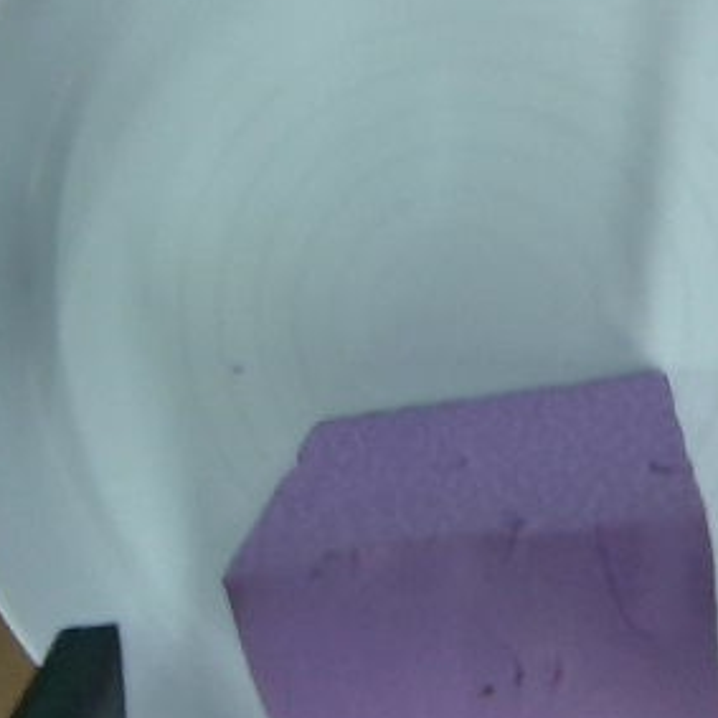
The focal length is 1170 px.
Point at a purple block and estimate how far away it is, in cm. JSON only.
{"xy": [506, 602], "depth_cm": 15.9}
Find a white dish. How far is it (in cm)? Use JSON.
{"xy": [323, 46], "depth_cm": 20.4}
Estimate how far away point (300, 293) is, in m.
0.211
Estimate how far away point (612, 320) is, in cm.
20.4
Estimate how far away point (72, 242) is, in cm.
21.5
